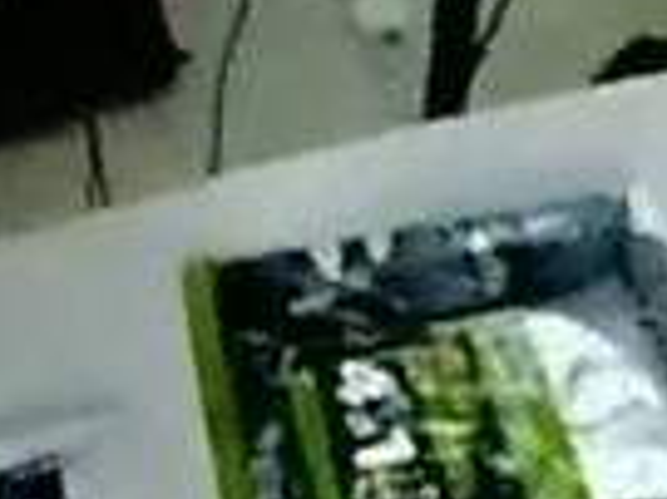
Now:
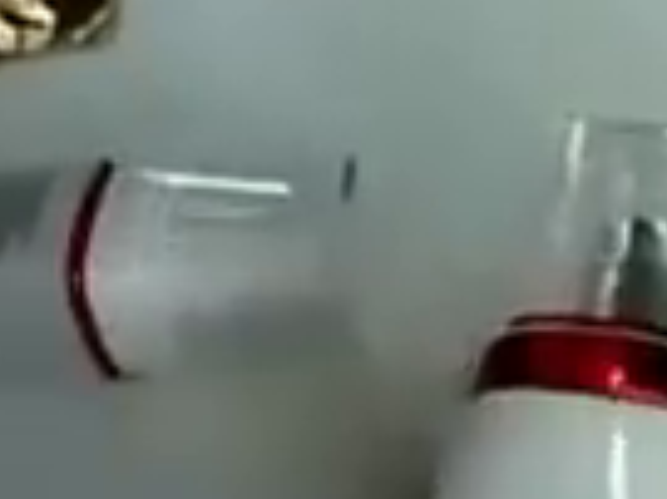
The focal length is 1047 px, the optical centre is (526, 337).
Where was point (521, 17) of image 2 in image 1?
out of view
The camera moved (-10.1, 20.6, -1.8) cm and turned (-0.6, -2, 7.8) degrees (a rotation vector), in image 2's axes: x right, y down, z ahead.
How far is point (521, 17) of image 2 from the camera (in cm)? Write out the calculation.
Same point in image 1: out of view, so can't triangulate
Depth ≈ 22.2 cm
